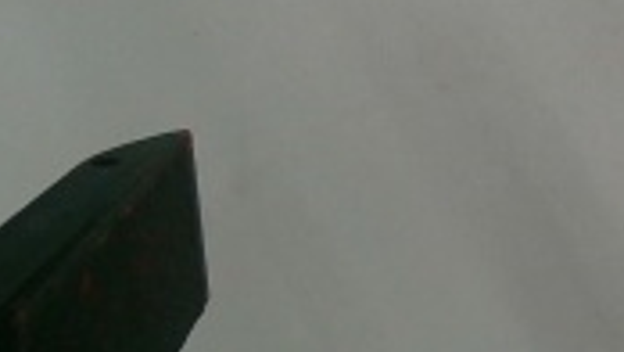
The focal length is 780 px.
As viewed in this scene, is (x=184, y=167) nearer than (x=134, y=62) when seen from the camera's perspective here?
Yes

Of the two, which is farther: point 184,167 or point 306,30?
point 306,30

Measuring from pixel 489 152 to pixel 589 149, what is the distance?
25mm

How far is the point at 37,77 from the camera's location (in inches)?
8.66

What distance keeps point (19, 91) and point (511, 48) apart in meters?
0.129

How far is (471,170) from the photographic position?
0.193 m

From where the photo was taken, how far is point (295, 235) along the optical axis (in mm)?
204

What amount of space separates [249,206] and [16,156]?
64mm

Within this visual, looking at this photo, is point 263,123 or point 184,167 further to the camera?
point 263,123

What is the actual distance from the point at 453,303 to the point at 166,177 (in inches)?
4.66

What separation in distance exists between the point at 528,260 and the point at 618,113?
0.043m

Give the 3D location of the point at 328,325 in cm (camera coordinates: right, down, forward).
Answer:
(0.5, 3.7, 20.3)

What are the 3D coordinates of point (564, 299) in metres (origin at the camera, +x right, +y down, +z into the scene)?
(0.063, 0.031, 0.188)

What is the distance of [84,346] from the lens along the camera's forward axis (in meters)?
0.076

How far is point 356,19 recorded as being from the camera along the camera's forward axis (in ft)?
0.653

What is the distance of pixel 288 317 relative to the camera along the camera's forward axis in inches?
8.08

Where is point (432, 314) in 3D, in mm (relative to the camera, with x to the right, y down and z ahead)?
(31, 35, 196)

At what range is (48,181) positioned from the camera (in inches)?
8.66

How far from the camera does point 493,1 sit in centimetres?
19.1

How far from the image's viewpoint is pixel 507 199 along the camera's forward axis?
19.1 centimetres
